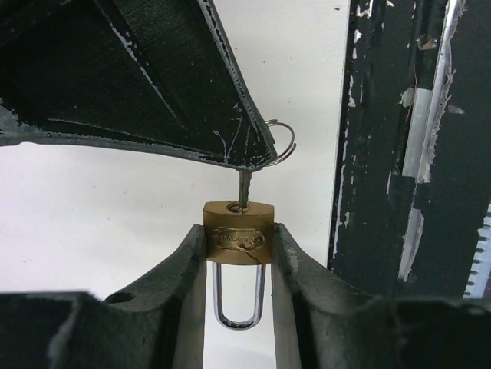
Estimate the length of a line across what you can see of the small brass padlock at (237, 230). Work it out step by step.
True span ≈ 2.5 cm
Edge pixels: (236, 264), (239, 206)
Span in the image = √((239 - 236)² + (264 - 206)²) = 58 px
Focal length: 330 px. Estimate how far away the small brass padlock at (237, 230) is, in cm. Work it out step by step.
Distance from the camera = focal length × true span / span in the image = 330 × 2.5 / 58 = 14.2 cm
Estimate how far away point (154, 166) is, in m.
0.360
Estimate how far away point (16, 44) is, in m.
0.081
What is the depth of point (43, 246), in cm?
48.4
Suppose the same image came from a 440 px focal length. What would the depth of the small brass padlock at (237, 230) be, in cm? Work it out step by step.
Distance from the camera = focal length × true span / span in the image = 440 × 2.5 / 58 = 19.0 cm
